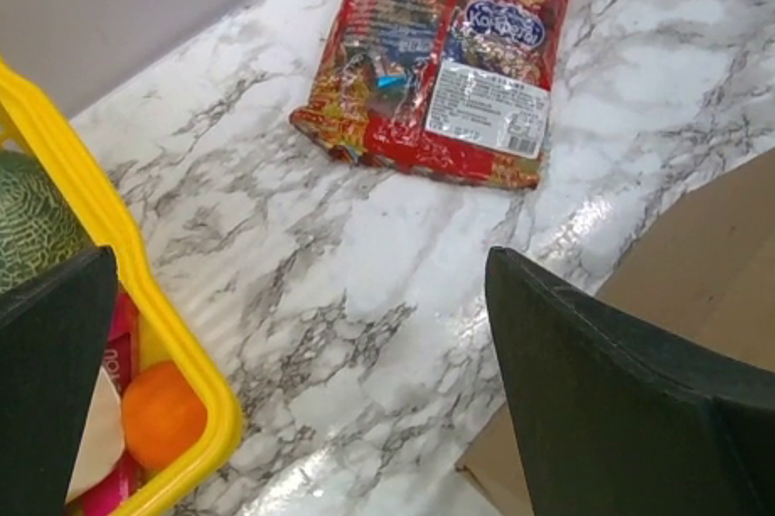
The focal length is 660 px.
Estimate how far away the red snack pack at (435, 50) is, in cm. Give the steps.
Physical size ~ 19.2 cm
Opposite edges: (334, 27), (551, 78)
Size in pixels = sqrt((551 - 334)**2 + (78 - 27)**2) = 223 px
Depth = focal length * physical size / size in pixels = 660 * 19.2 / 223 = 56.8 cm
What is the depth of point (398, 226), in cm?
55.4
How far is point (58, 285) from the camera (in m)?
0.118
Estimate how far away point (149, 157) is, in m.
0.598
